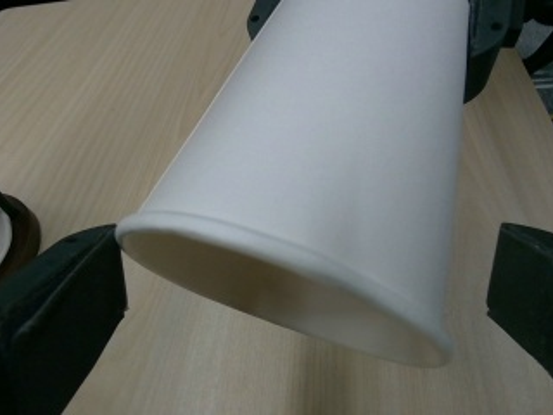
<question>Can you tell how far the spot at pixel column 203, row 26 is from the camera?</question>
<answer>The depth is 15.1 inches.</answer>
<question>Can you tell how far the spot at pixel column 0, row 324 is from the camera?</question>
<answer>The depth is 2.0 inches.</answer>
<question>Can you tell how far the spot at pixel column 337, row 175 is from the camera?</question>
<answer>The depth is 2.6 inches.</answer>
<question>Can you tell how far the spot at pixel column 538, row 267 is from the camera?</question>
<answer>The depth is 2.8 inches.</answer>
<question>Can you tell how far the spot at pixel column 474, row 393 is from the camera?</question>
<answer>The depth is 6.1 inches.</answer>
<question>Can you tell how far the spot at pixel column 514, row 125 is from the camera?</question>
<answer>The depth is 9.5 inches.</answer>
